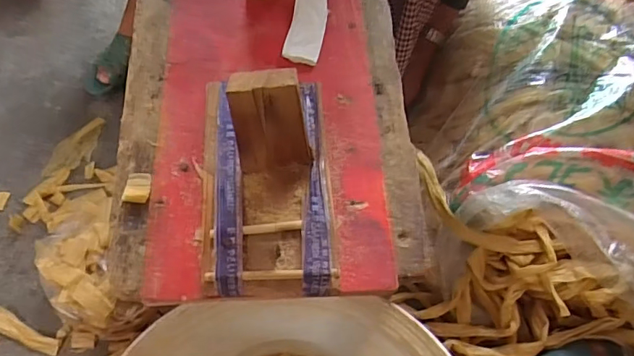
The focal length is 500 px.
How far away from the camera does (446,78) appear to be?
0.783 m

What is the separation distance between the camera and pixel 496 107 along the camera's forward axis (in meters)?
0.733

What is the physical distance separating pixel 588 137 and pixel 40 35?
38.94 inches

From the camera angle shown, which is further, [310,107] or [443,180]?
[443,180]

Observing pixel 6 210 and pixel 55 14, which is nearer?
pixel 6 210

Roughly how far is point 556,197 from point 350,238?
388 mm

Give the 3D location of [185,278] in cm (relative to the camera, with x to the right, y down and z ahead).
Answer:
(-8.6, 6.6, 32.7)

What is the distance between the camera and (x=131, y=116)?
39.8 cm

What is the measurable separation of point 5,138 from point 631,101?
0.998 m

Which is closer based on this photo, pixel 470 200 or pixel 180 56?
pixel 180 56

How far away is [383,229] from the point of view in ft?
1.150

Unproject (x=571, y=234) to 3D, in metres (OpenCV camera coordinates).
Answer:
(0.312, 0.070, 0.612)

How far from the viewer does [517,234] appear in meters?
0.694

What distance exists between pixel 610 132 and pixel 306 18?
52.7 centimetres

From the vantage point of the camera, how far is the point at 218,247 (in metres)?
0.316

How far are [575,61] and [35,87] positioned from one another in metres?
0.913

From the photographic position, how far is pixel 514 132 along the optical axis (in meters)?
0.723

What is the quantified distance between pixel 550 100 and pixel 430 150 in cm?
18.3

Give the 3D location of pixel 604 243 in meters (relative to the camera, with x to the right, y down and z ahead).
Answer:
(0.361, 0.082, 0.627)

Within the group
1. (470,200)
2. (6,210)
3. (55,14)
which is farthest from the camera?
(55,14)

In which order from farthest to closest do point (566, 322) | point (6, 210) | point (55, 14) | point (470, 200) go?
point (55, 14), point (6, 210), point (566, 322), point (470, 200)

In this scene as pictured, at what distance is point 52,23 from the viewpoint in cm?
99.0

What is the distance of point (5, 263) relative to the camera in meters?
0.768
